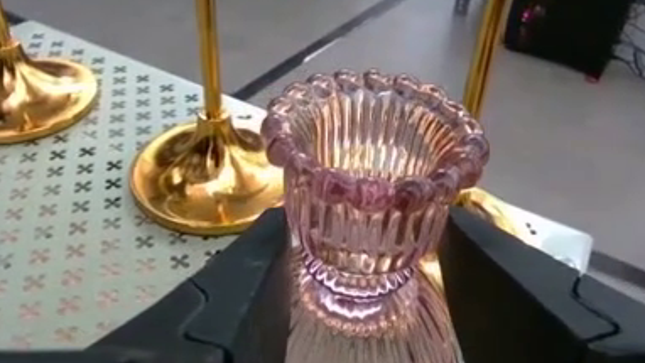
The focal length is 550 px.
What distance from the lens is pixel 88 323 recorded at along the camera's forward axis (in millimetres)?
165

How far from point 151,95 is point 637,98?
2.435 m

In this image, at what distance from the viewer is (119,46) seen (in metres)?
2.323

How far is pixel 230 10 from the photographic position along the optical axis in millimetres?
2692

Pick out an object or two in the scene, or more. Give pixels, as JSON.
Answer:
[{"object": "ribbed pink glass candle holder", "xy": [375, 232]}]

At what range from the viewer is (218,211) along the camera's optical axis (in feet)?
0.640

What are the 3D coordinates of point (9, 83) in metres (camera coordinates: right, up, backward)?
(-0.136, 0.043, -0.236)

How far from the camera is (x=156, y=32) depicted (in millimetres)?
2435

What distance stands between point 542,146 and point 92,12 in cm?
209.2

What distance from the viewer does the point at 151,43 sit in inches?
92.97

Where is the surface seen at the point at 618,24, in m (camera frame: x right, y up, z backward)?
(1.220, 0.646, -2.198)

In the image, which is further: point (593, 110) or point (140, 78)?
point (593, 110)

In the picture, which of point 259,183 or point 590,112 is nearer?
point 259,183

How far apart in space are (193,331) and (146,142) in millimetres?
185

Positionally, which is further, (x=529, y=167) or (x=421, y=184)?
(x=529, y=167)

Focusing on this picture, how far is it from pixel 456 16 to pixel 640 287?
1.722 metres

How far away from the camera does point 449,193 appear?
0.096m

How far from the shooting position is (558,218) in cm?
165.4
